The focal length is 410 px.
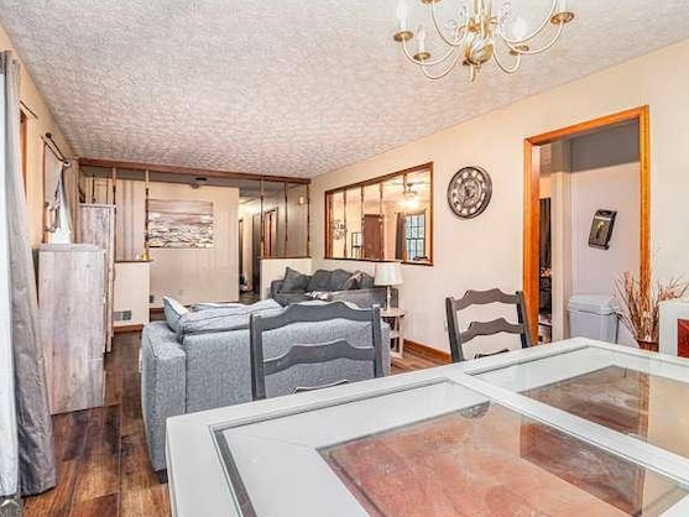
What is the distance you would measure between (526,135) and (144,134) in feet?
12.9

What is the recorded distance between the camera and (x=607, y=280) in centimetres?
410

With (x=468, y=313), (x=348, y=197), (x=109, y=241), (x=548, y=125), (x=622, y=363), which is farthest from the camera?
(x=348, y=197)

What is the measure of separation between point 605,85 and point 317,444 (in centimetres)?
323

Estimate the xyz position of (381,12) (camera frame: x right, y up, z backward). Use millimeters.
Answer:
(195, 1294, -2161)

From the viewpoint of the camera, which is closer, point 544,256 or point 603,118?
point 603,118

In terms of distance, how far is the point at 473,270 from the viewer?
404 centimetres

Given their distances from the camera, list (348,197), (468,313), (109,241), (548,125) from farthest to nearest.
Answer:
(348,197) > (109,241) > (468,313) > (548,125)

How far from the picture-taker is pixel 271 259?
7127 mm

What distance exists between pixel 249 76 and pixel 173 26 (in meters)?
0.71

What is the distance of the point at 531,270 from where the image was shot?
349cm

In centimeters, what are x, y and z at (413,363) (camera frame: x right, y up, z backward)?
(72, -109, -426)

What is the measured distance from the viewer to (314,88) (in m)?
3.19

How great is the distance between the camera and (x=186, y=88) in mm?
3196

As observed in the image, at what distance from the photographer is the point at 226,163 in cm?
607

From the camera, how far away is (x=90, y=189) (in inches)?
280

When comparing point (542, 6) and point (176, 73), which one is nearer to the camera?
point (542, 6)

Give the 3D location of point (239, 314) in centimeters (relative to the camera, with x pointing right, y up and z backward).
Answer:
(-64, -34, -249)

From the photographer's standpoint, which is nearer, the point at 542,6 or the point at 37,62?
the point at 542,6

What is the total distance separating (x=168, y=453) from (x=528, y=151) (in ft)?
11.6

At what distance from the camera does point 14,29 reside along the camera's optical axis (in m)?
2.32

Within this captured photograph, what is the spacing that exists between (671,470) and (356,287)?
4.47 meters

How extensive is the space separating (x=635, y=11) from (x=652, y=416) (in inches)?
83.9
